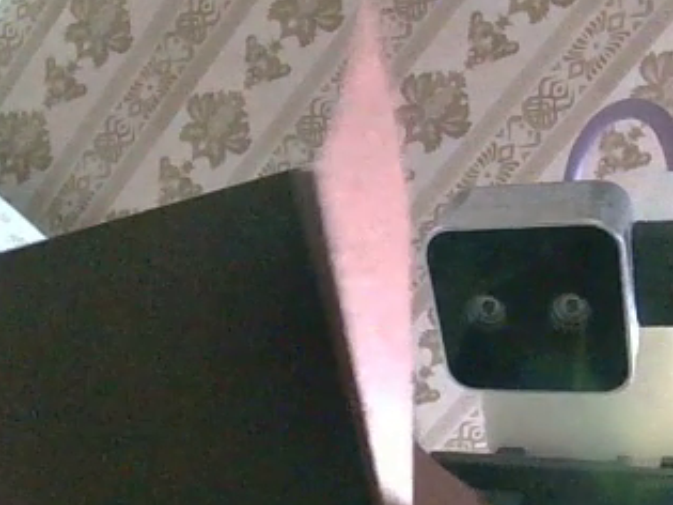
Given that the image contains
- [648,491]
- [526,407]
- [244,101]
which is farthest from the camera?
[244,101]

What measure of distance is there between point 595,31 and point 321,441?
64.2 cm

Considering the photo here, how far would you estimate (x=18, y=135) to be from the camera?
2.655 ft

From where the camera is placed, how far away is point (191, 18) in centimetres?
74.6

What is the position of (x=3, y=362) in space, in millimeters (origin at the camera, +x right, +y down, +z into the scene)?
(-32, 11, 83)

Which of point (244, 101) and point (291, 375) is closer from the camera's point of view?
point (291, 375)

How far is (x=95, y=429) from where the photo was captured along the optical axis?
0.08 meters

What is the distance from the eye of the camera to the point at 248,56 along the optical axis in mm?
736

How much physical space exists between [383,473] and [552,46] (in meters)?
0.65

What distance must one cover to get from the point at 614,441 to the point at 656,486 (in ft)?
0.08

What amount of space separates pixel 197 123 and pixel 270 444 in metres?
0.69

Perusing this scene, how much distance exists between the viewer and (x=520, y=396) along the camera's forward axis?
198mm

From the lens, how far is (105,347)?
0.275ft

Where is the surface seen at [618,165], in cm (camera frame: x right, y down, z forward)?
(22.6, -6.9, 65.3)

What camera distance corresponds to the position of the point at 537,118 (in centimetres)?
68.0

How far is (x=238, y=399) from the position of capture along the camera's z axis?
0.280 ft

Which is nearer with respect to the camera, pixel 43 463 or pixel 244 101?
pixel 43 463
